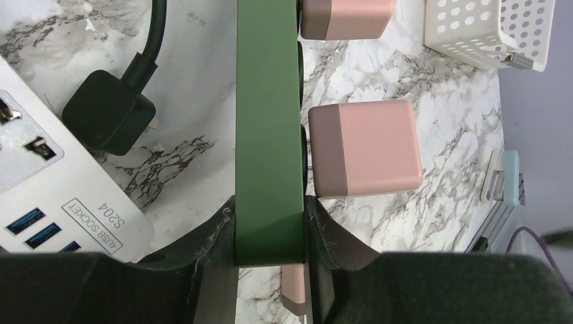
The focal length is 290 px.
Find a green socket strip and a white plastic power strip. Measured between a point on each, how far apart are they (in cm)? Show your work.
Green socket strip: at (269, 192), depth ~ 12.0 cm
White plastic power strip: at (68, 212), depth ~ 13.3 cm
Gap in the image plane ~ 9.4 cm
Depth gap = 13.3 - 12.0 = 1.3 cm
Straight-line distance = sqrt(gap in the image plane**2 + depth gap**2) = sqrt(9.4**2 + 1.3**2) = 9.5 cm
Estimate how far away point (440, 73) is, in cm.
40.1
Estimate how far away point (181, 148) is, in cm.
19.5
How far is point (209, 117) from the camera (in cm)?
20.5
